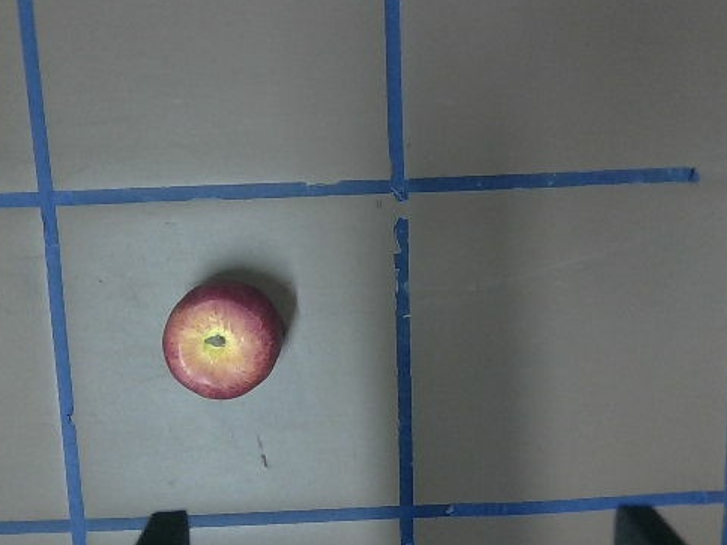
(1) If this image were projected onto a see-through screen, is the red apple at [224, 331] on the right or left for viewers behind the screen?
Solution: Right.
(2) If arms enter from the left and right edges of the photo and the nearer arm always does the grasp, should the left arm take the red apple?
Solution: Yes.
